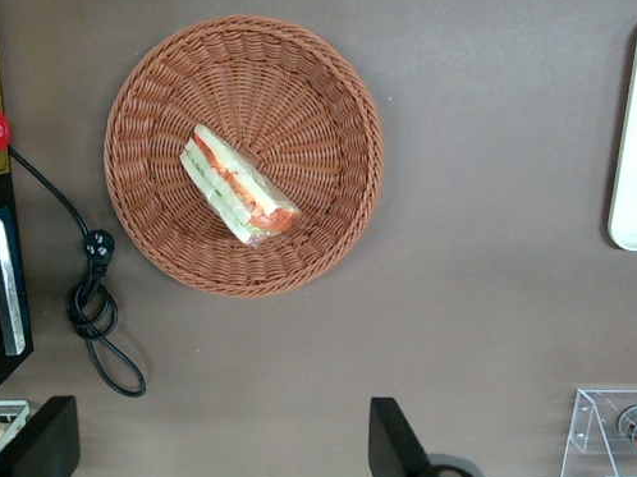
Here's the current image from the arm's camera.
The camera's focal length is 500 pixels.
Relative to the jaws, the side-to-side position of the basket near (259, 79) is 9 mm to the right.
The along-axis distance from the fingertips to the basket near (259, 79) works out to 404 mm.
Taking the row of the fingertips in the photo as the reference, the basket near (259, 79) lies above it.
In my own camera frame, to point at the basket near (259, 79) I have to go up.
